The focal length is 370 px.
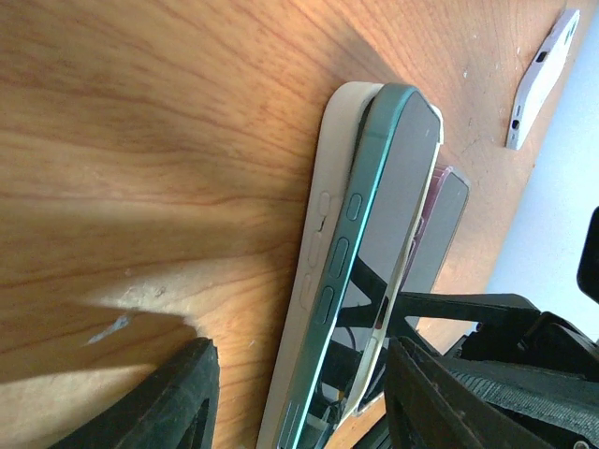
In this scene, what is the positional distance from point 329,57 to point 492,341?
0.534 feet

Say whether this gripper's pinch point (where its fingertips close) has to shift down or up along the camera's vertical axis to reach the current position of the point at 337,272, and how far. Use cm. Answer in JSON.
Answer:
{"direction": "up", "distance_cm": 2.2}

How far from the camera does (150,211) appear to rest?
7.0 centimetres

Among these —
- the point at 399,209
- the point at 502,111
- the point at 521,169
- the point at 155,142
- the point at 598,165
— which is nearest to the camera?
the point at 155,142

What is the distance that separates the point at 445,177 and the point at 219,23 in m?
0.15

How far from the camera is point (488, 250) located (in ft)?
1.75

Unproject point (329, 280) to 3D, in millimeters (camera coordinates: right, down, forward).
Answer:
(9, 15, 104)

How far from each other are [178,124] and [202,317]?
0.05 metres

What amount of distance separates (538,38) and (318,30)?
334 mm

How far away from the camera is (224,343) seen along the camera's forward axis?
0.10 m

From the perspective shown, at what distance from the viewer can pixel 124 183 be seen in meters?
0.06

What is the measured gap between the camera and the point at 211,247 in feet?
0.28

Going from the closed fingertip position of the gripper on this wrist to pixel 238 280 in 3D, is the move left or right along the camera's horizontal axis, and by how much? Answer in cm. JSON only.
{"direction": "left", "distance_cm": 1.7}

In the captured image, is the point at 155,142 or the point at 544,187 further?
the point at 544,187

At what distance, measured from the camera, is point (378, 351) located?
0.18 m

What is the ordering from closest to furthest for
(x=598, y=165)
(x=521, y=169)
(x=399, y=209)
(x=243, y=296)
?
(x=243, y=296), (x=399, y=209), (x=521, y=169), (x=598, y=165)

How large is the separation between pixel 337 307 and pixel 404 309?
3.49 inches

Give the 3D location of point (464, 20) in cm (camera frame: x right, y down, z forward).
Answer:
(7.8, -9.5, 16.8)

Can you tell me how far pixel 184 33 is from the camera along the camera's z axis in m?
0.06

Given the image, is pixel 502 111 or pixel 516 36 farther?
pixel 502 111

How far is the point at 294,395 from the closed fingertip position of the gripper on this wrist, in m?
0.03

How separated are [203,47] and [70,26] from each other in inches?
0.91

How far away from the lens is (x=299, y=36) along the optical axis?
87 mm

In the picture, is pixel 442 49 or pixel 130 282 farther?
pixel 442 49

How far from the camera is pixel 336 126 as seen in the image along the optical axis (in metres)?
0.10

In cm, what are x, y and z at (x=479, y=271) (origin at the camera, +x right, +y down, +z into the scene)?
(27.0, 6.8, 53.8)

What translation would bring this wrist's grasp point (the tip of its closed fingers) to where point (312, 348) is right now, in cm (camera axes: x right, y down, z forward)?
(0.3, 0.2, 1.4)
